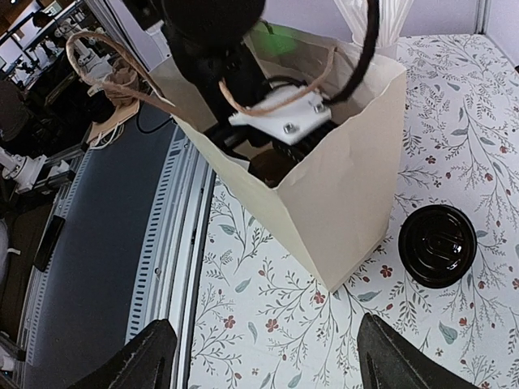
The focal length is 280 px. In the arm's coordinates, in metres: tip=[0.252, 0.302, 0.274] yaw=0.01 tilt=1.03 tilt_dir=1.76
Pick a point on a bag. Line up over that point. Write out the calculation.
Bag: at (327, 212)
Going straight down, the gripper lands at: (327, 341)
Gap right in the picture ≈ 0.026 m
Gap up in the picture ≈ 0.081 m
Picture right, in the arm's axes = (cos(yaw), sin(yaw)) = (cos(0.01), sin(0.01)) = (1.000, 0.010)
Picture up, in the arm's axes = (-sin(yaw), cos(yaw)) = (-0.010, 1.000)
Move = gap right * picture right + gap up * picture up = 0.026 * (1.000, 0.010) + 0.081 * (-0.010, 1.000) = (0.025, 0.081) m
Target = tip + move = (0.252, 0.302) + (0.025, 0.081) = (0.277, 0.383) m
Distance to move = sqrt(0.025^2 + 0.081^2) = 0.085 m
Lined up before moving (within 0.02 m)? 0.085 >= 0.02, so no
